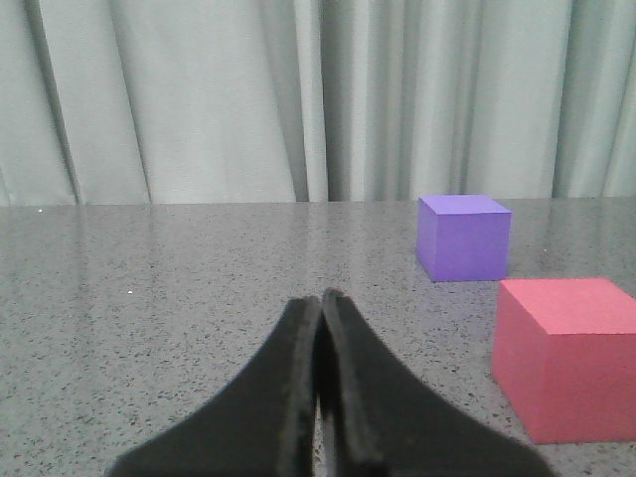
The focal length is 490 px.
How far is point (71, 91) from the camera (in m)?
0.611
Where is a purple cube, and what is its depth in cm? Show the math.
Position in the image: (462, 229)
Endpoints: (417, 238), (508, 238)
Size in the image = 508 - 417 = 91 px
Actual size ~ 7.9 cm
Distance from the camera = focal length * actual size / size in the image = 490 * 7.9 / 91 = 42.5 cm
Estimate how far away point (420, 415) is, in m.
0.068
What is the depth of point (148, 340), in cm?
32.8
